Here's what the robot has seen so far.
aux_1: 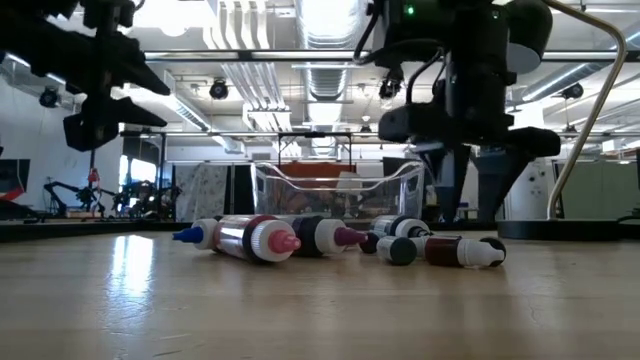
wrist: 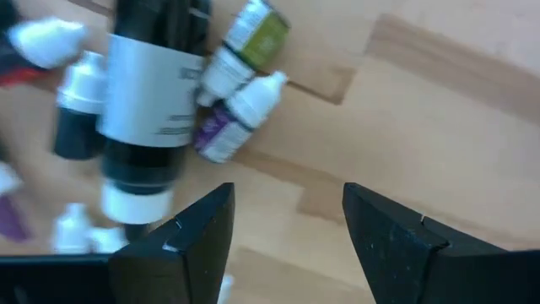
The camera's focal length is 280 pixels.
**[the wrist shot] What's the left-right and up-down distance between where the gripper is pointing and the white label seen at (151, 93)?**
5.3 cm left; 4.1 cm up

